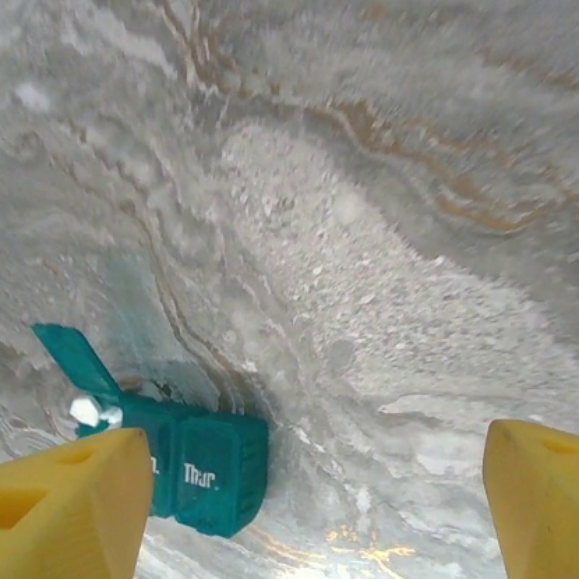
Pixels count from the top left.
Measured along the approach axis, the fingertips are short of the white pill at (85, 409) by 10.6 cm.
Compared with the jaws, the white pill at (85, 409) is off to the left.
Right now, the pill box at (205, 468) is 12.1 cm from the gripper tips.
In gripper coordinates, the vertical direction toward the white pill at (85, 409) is down.
